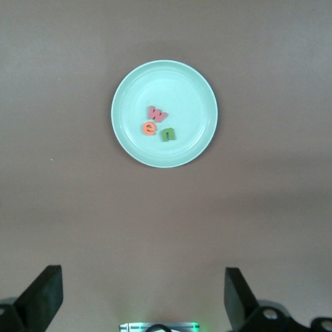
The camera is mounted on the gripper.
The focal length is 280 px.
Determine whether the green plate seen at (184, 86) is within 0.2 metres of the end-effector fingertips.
Nope
